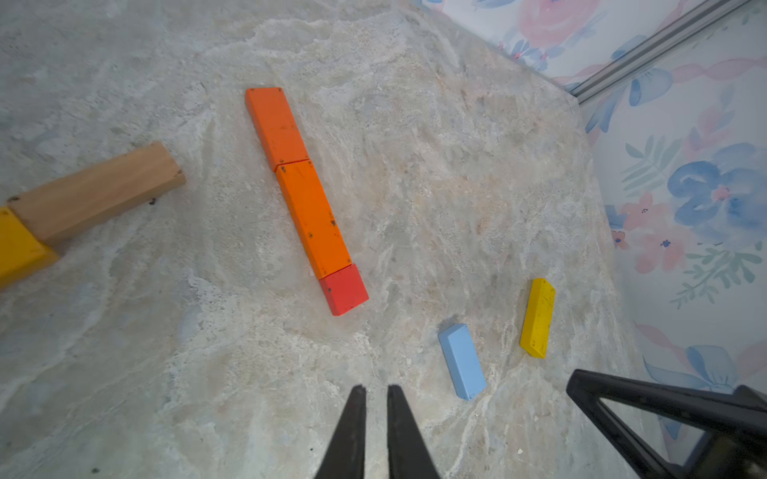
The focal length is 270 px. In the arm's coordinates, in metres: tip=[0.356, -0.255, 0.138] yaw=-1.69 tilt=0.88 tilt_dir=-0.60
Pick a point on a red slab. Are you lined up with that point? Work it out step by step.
Red slab: at (342, 285)
Spot straight below the gripper: (296, 360)
Gap right in the picture ≈ 0.027 m
Gap up in the picture ≈ 0.052 m
Picture right, in the arm's axes = (cos(yaw), sin(yaw)) = (cos(-1.69), sin(-1.69)) = (-0.119, -0.993)
Picture up, in the arm's axes = (-sin(yaw), cos(yaw)) = (0.993, -0.119)
Move = gap right · picture right + gap up · picture up = 0.027 · (-0.119, -0.993) + 0.052 · (0.993, -0.119) = (0.048, -0.033) m
Target = tip + move = (0.356, -0.255) + (0.048, -0.033) = (0.404, -0.288) m
Distance to move = √(0.048² + (-0.033)²) = 0.058 m
Lined up (within 0.02 m)? 0.058 ≥ 0.02, so no
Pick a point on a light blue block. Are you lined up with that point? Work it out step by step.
Light blue block: at (459, 350)
Spot straight below the gripper: (296, 360)
Gap right in the picture ≈ 0.151 m
Gap up in the picture ≈ 0.001 m
Picture right, in the arm's axes = (cos(yaw), sin(yaw)) = (cos(-1.69), sin(-1.69)) = (-0.119, -0.993)
Picture up, in the arm's axes = (-sin(yaw), cos(yaw)) = (0.993, -0.119)
Move = gap right · picture right + gap up · picture up = 0.151 · (-0.119, -0.993) + 0.001 · (0.993, -0.119) = (-0.017, -0.150) m
Target = tip + move = (0.356, -0.255) + (-0.017, -0.150) = (0.339, -0.405) m
Distance to move = √((-0.017)² + (-0.150)²) = 0.151 m
Lined up (within 0.02 m)? 0.151 ≥ 0.02, so no
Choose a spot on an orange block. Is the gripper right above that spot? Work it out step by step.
Orange block: at (270, 113)
Spot straight below the gripper: (296, 360)
Gap right in the picture ≈ -0.039 m
Gap up in the picture ≈ 0.173 m
Picture right, in the arm's axes = (cos(yaw), sin(yaw)) = (cos(-1.69), sin(-1.69)) = (-0.119, -0.993)
Picture up, in the arm's axes = (-sin(yaw), cos(yaw)) = (0.993, -0.119)
Move = gap right · picture right + gap up · picture up = -0.039 · (-0.119, -0.993) + 0.173 · (0.993, -0.119) = (0.176, 0.018) m
Target = tip + move = (0.356, -0.255) + (0.176, 0.018) = (0.532, -0.237) m
Distance to move = √(0.176² + 0.018²) = 0.177 m
Lined up (within 0.02 m)? 0.177 ≥ 0.02, so no
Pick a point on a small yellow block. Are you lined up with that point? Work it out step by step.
Small yellow block: at (533, 341)
Spot straight below the gripper: (296, 360)
Gap right in the picture ≈ 0.274 m
Gap up in the picture ≈ 0.005 m
Picture right, in the arm's axes = (cos(yaw), sin(yaw)) = (cos(-1.69), sin(-1.69)) = (-0.119, -0.993)
Picture up, in the arm's axes = (-sin(yaw), cos(yaw)) = (0.993, -0.119)
Move = gap right · picture right + gap up · picture up = 0.274 · (-0.119, -0.993) + 0.005 · (0.993, -0.119) = (-0.028, -0.273) m
Target = tip + move = (0.356, -0.255) + (-0.028, -0.273) = (0.328, -0.528) m
Distance to move = √((-0.028)² + (-0.273)²) = 0.274 m
Lined up (within 0.02 m)? 0.274 ≥ 0.02, so no
